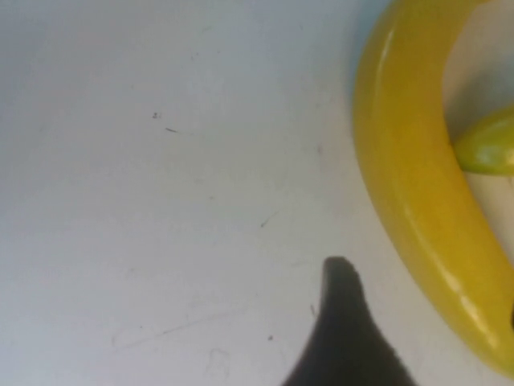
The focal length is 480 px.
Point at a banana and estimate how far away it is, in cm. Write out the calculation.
Pixel: (484, 150)
Edge pixels: (483, 118), (483, 173)
Span in pixels = 173 - 118 = 55 px
Real span ~ 2.4 cm
Depth = focal length * real span / span in pixels = 480 * 2.4 / 55 = 20.9 cm
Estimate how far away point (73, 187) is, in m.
0.253
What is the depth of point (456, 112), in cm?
23.5
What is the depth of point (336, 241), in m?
0.237
